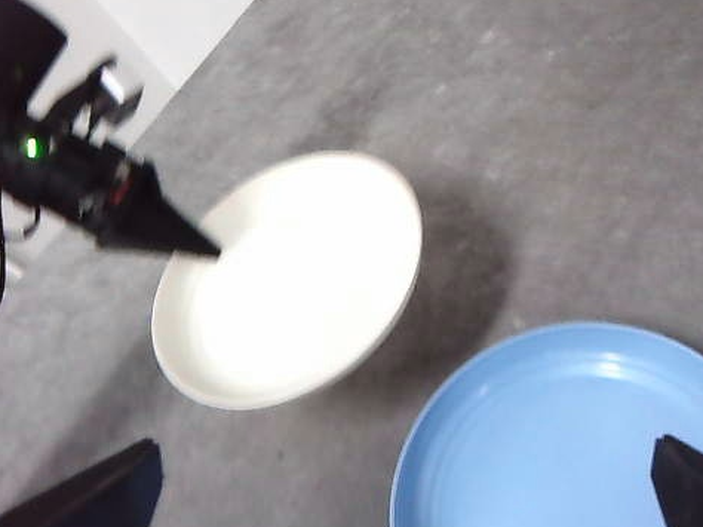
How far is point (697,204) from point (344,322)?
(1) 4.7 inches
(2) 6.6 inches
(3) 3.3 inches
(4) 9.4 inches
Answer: (4)
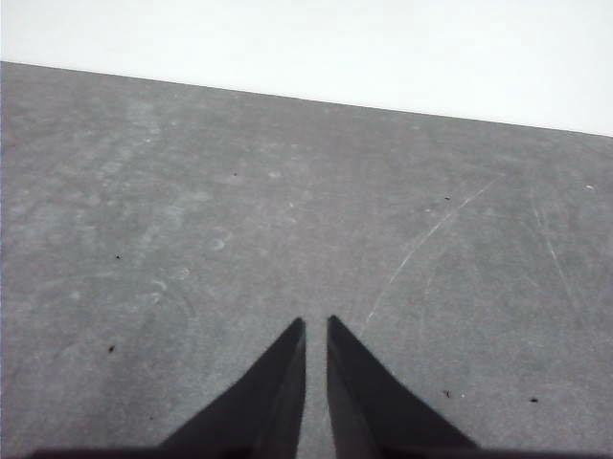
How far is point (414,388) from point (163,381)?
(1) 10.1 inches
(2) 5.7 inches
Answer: (2)
